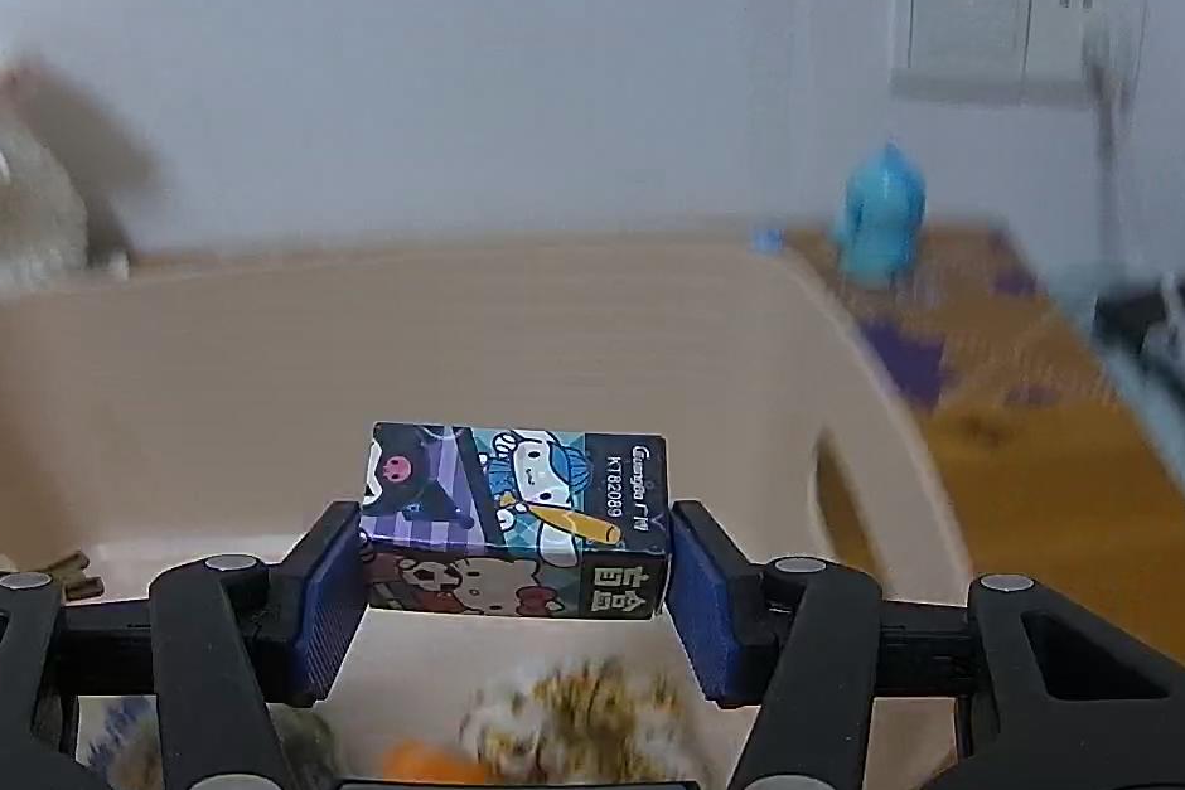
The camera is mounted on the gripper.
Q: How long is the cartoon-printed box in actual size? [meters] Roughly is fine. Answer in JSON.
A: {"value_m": 0.04}
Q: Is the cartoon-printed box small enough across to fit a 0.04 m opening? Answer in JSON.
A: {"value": true}
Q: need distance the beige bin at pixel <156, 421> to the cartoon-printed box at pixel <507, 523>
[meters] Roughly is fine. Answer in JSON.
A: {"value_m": 0.23}
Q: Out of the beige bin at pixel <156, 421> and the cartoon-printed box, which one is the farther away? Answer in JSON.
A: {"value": "beige bin"}
